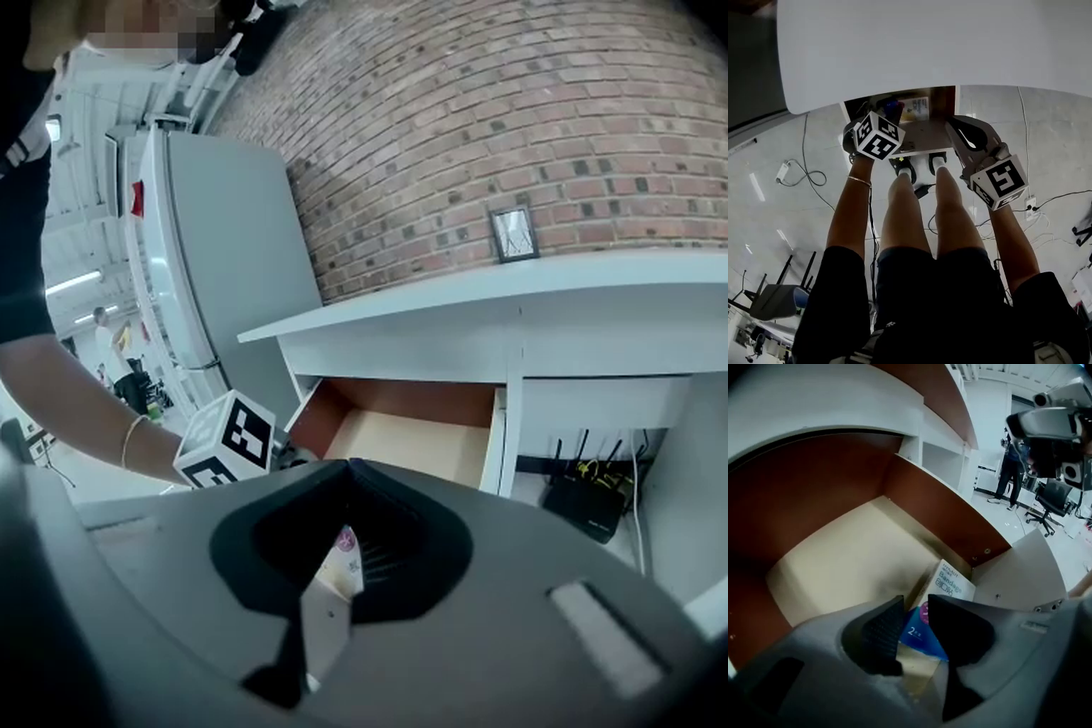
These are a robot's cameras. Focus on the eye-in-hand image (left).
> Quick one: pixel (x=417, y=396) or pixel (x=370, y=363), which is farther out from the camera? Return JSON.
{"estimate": "pixel (x=417, y=396)"}
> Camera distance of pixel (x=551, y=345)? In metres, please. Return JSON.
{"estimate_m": 0.133}
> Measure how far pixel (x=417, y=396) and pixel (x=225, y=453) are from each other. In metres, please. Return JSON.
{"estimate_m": 0.241}
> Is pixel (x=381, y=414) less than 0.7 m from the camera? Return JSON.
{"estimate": true}
